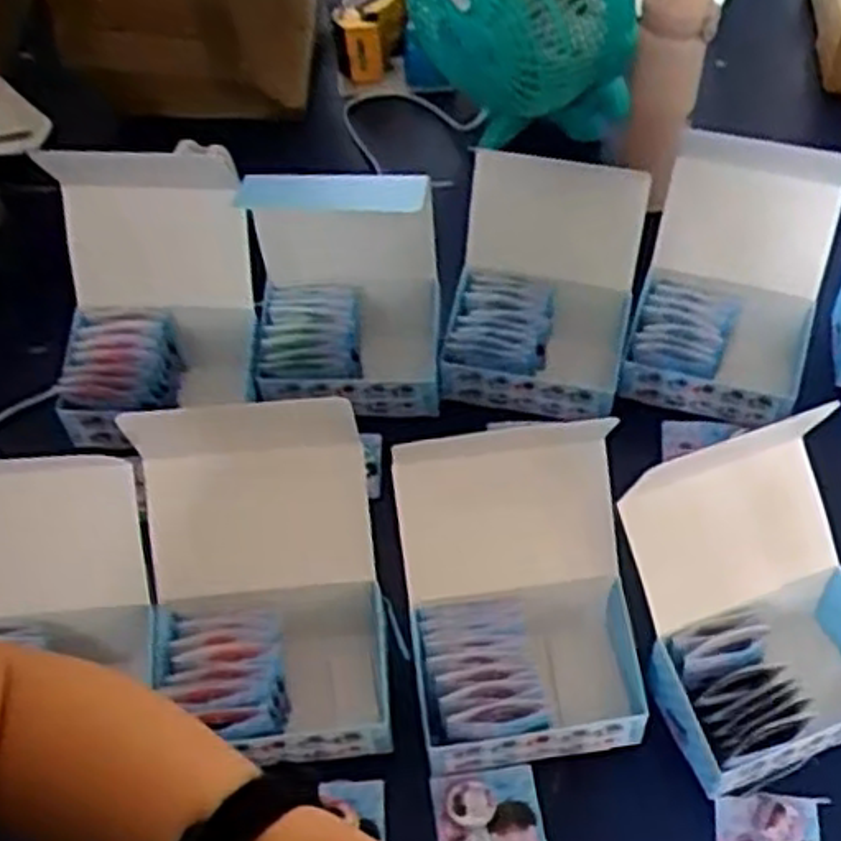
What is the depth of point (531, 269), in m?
0.76
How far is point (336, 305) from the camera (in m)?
0.77
